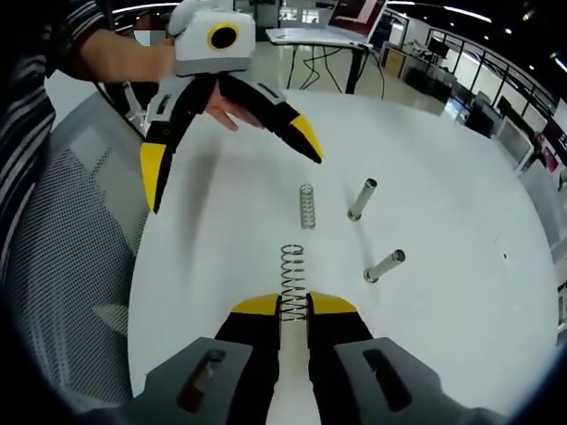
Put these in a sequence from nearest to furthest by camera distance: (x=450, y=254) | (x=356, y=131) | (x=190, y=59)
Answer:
(x=190, y=59)
(x=450, y=254)
(x=356, y=131)

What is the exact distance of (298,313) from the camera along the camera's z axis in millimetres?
115

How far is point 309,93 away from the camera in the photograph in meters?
0.424

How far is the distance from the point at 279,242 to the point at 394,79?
198.42 inches

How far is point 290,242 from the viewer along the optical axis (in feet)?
0.664

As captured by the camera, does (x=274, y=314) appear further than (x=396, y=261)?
No

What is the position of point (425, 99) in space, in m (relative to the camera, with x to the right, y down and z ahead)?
(2.989, -2.391, 2.809)

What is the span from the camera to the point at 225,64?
0.450 ft

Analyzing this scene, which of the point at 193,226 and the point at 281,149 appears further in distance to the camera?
the point at 281,149

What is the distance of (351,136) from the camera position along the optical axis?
320 millimetres

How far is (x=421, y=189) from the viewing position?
256 millimetres

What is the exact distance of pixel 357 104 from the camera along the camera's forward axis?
1.345ft

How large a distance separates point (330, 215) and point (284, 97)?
0.464ft

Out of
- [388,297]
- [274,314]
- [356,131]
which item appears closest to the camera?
[274,314]

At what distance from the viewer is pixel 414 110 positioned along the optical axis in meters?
0.449

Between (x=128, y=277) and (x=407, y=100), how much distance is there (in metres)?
3.893

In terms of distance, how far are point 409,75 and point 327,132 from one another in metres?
4.875

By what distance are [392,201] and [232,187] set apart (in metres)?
0.215

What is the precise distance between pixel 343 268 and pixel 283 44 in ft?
1.551

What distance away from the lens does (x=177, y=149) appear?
29.1cm

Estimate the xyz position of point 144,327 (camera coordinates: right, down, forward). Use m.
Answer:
(-0.144, 0.120, 0.138)

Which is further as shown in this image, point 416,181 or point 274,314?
point 416,181

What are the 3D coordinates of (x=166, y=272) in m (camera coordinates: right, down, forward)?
(-0.125, 0.064, 0.176)
